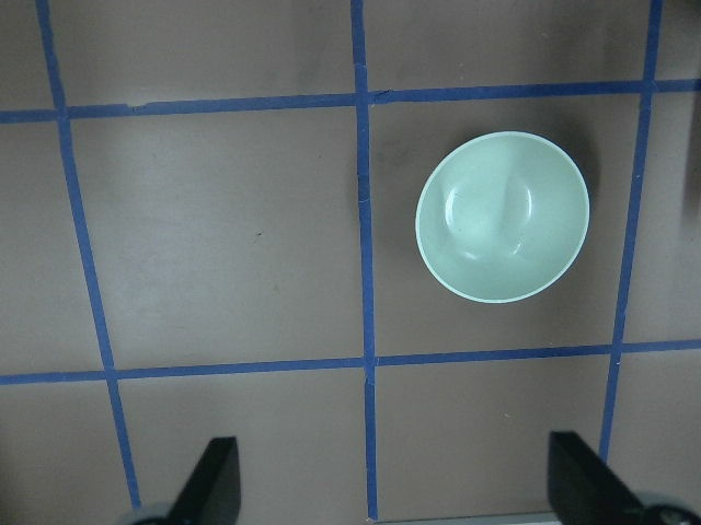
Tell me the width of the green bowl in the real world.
13.1 cm.
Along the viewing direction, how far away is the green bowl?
43.8 cm.
